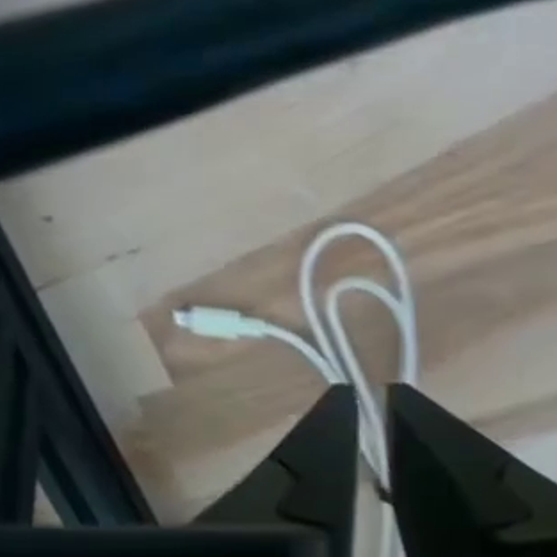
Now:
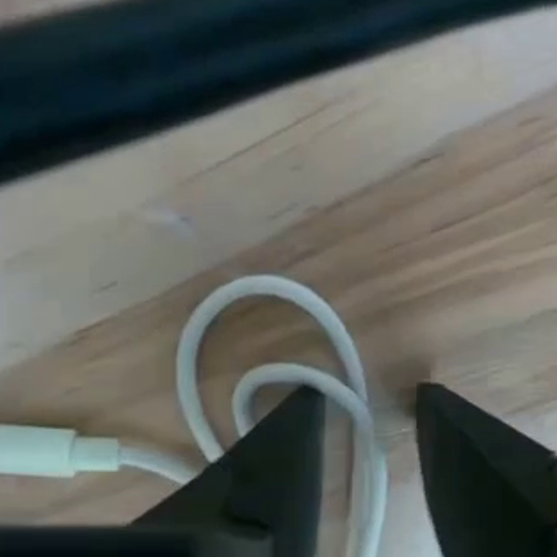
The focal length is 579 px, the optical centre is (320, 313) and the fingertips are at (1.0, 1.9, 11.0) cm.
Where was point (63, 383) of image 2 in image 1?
[237, 283]
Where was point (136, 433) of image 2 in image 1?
[275, 315]
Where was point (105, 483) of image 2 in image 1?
[256, 347]
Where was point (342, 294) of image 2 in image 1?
[397, 235]
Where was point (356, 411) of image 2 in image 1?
[398, 311]
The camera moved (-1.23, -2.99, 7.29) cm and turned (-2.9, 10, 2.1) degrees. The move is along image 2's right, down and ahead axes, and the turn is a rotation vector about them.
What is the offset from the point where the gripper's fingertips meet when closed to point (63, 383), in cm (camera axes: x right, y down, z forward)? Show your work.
Match in image 1: (237, 283)
Lens distortion: small
Corrected for the turn = (237, 283) rotated by (2.9, -10, -2.1) degrees = (128, 257)
Shift in y = 257 - 383 = -126 px
Pixels from centre = 257 - 313 = -56 px
Depth = (focal length * move down - pixels from centre * move ahead) / shift = (579 * (-2.99) - (-56) * 7.29) / (-126) = (-1731.21 - (-408.24)) / (-126) = -1322.97 / (-126) = 10.5 cm
Right of the camera = (x - centre x) * depth / focal length = (63 - 320) * 10.5 / 579 = -4.7 cm
Down from the camera = (y - centre y) * depth / focal length = (383 - 313) * 10.5 / 579 = 1.3 cm
Offset = (right, down, depth) - fingertips = (-4.7, 1.3, 10.5) - (1.0, 1.9, 11.0) = (-5.7, -0.6, -0.5) cm
Would closing now pinch that exact spot? no
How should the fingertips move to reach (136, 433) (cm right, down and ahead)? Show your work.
Match in image 1: (275, 315)
Lens distortion: small
Corrected for the turn = (275, 315) rotated by (2.9, -10, -2.1) degrees = (170, 289)
Shift in y = 289 - 433 = -144 px
Pixels from centre = 289 - 313 = -24 px
Depth = (focal length * move down - pixels from centre * move ahead) / shift = (579 * (-2.99) - (-24) * 7.29) / (-144) = (-1731.21 - (-174.96)) / (-144) = -1556.25 / (-144) = 10.8 cm
Right of the camera = (x - centre x) * depth / focal length = (136 - 320) * 10.8 / 579 = -3.4 cm
Down from the camera = (y - centre y) * depth / focal length = (433 - 313) * 10.8 / 579 = 2.2 cm
Offset = (right, down, depth) - fingertips = (-3.4, 2.2, 10.8) - (1.0, 1.9, 11.0) = (-4.4, 0.3, -0.2) cm
Would closing now pinch that exact spot? maybe
